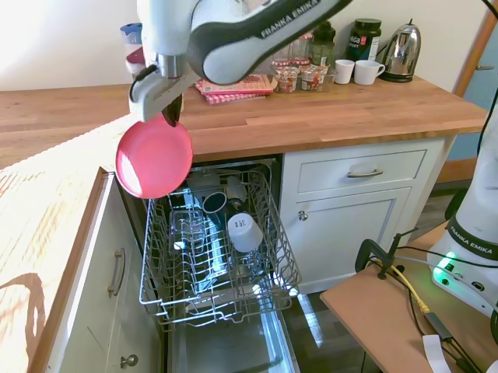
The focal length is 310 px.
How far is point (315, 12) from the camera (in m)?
0.422
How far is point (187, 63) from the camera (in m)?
0.559
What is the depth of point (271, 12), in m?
0.413
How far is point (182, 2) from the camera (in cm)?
46.0
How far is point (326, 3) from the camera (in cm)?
41.6
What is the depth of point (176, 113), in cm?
70.1
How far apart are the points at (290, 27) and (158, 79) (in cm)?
25.9
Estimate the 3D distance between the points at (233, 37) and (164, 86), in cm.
21.5
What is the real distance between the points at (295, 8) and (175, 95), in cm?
31.6
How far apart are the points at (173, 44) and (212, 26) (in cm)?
10.8
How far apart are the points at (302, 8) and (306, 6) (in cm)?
0.5
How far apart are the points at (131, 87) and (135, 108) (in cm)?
5.2
